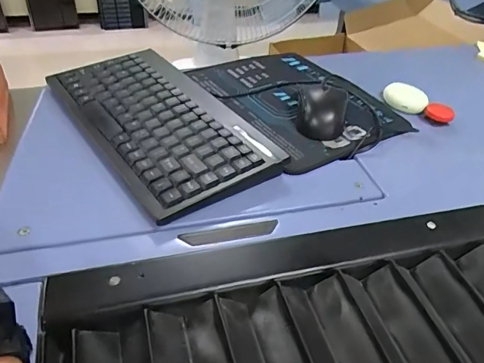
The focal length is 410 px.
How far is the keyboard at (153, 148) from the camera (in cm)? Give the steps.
Endpoints: (47, 78), (288, 157)
Physical span ~ 28.3 cm
Apparent span = sqrt((288 - 47)**2 + (157 - 78)**2) = 254 px
Distance = focal length * physical span / apparent span = 410 * 28.3 / 254 = 45.7 cm
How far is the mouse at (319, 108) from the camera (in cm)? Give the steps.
Endpoints: (322, 82), (322, 141)
Physical span ~ 7.1 cm
Apparent span = 141 - 82 = 59 px
Distance = focal length * physical span / apparent span = 410 * 7.1 / 59 = 49.3 cm
